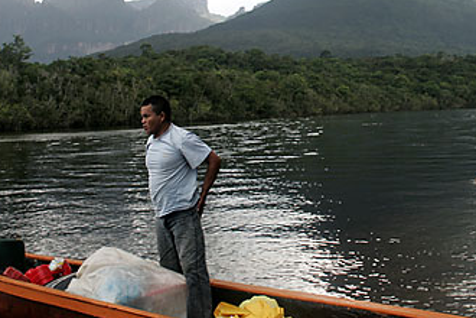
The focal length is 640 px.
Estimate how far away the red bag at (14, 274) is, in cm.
815.6
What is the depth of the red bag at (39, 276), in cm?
826.6
